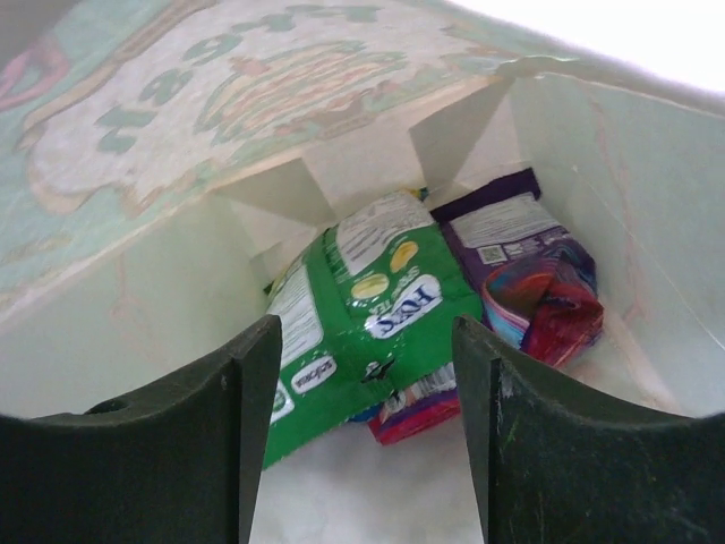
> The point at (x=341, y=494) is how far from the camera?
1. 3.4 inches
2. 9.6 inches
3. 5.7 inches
2
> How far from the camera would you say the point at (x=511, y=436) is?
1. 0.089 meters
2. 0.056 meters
1
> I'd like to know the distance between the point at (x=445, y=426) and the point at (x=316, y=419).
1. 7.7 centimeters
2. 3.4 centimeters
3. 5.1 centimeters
1
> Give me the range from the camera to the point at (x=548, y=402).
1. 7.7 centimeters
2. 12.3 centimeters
1
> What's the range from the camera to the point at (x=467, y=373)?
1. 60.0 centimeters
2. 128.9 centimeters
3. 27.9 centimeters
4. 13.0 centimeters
4
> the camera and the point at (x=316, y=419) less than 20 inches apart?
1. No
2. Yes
2
